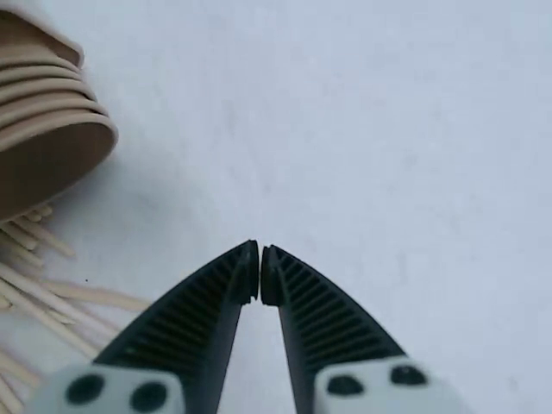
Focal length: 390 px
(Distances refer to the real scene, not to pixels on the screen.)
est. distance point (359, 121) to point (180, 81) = 9.1 centimeters
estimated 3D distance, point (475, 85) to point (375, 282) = 11.2 centimeters
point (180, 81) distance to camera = 19.4 centimeters
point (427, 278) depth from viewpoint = 21.0 centimeters
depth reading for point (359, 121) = 19.8 centimeters
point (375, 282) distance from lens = 21.0 centimeters
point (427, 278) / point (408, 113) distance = 8.8 centimeters
